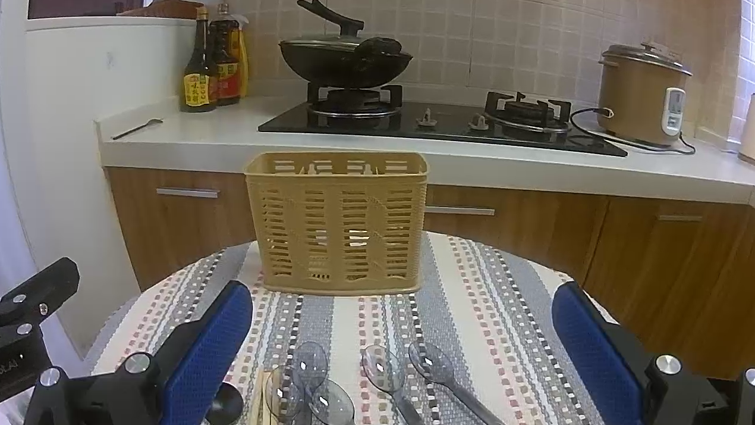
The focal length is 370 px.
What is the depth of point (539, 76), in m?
1.07
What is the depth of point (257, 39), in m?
1.03
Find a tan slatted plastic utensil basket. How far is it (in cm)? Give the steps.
Location: (339, 219)
Edges: (254, 223), (422, 223)
Apparent size = 422 - 254 = 168 px
True size ~ 17.6 cm
Depth = focal length * true size / apparent size = 370 * 17.6 / 168 = 38.8 cm
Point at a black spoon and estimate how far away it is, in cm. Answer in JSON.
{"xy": [226, 408], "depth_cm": 22.5}
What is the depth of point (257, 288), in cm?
39.3
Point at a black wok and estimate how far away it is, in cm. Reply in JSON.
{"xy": [348, 61], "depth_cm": 68.2}
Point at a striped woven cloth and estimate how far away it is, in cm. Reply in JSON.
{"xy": [484, 303], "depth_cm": 38.8}
